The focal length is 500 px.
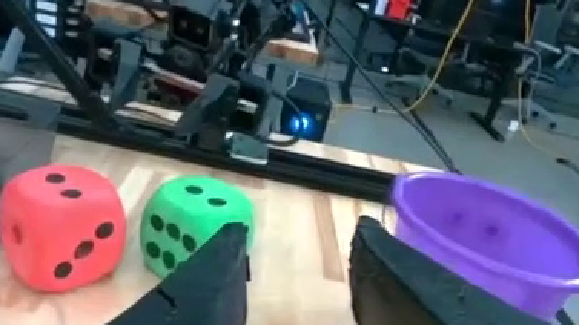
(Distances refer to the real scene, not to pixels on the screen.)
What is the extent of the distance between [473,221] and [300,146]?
35.4cm

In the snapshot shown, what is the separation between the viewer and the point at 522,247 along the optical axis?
1.523ft

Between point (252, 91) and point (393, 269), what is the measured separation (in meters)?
0.42

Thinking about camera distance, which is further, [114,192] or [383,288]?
[114,192]

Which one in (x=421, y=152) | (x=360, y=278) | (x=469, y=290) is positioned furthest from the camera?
(x=421, y=152)

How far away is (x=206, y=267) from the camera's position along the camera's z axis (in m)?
0.08

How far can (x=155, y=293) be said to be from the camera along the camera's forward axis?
0.234 feet

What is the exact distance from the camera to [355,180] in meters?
0.73

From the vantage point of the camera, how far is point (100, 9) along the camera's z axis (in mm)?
1580

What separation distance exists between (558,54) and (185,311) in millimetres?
4912

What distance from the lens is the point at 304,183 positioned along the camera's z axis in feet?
2.30

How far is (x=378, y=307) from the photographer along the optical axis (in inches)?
3.40

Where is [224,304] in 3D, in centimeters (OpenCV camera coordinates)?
(-1.0, 2.1, 7.3)

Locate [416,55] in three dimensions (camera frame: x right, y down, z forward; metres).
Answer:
(1.089, -0.923, 4.391)

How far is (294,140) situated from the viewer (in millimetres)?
822

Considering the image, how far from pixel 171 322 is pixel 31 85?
85.7 cm

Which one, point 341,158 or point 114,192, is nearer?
point 114,192

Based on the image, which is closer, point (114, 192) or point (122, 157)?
point (114, 192)

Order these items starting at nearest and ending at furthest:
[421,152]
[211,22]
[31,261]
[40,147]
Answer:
[31,261], [211,22], [40,147], [421,152]

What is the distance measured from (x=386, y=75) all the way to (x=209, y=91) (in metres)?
4.18

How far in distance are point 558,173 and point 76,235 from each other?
403.3 centimetres

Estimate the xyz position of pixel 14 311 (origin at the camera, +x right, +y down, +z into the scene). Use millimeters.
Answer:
(-214, 116, 372)

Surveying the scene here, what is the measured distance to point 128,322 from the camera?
63mm
